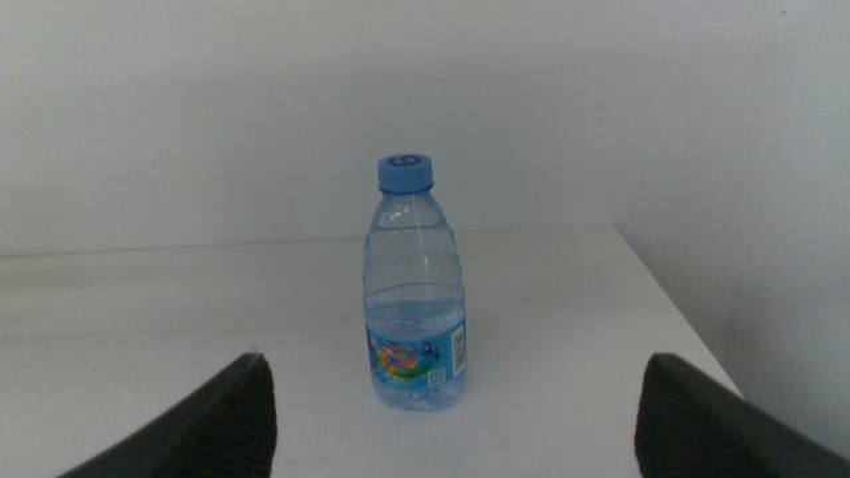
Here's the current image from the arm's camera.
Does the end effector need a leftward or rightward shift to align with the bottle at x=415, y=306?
Left
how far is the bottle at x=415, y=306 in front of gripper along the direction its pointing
22.6cm
